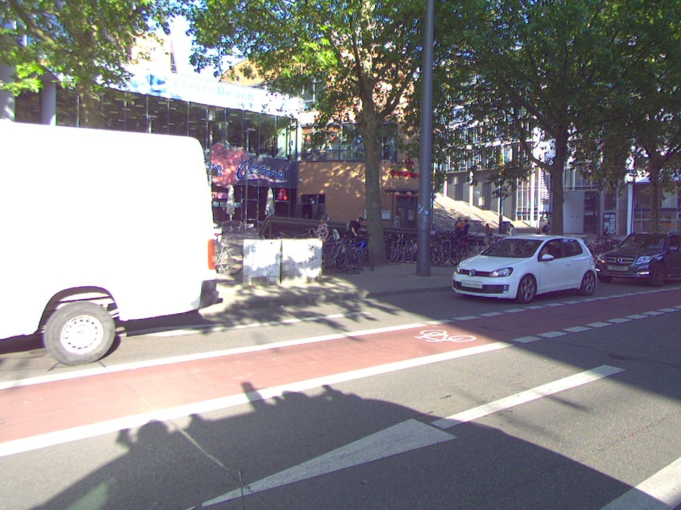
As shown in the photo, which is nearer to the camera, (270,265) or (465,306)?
(465,306)

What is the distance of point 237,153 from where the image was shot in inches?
1710

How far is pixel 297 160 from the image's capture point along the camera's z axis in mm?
46575

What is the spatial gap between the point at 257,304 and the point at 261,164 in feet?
117

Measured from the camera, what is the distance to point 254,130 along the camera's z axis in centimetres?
5048

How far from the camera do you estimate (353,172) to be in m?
44.8

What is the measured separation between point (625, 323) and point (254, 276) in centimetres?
765

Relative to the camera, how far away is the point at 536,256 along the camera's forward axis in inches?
444

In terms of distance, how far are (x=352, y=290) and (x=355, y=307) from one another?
170 cm

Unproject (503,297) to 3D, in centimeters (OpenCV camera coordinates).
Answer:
(362, 91, 1151)

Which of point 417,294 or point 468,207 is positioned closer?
point 417,294

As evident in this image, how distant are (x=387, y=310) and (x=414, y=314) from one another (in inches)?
23.7

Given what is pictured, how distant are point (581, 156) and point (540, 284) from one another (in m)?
25.5

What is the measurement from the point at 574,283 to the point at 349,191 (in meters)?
33.7

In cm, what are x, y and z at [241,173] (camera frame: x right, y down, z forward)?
(-816, -650, 4377)

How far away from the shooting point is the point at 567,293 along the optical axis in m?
12.4

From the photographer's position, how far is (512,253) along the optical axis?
1161 cm

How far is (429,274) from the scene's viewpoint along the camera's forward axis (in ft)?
49.3

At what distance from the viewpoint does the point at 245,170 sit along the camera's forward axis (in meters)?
43.9

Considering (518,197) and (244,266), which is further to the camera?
(518,197)

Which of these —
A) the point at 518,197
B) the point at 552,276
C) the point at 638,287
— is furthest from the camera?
the point at 518,197

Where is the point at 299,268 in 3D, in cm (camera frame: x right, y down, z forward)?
(-99, 30, 1279)

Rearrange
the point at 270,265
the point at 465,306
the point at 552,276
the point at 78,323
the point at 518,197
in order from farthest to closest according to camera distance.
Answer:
the point at 518,197
the point at 270,265
the point at 552,276
the point at 465,306
the point at 78,323
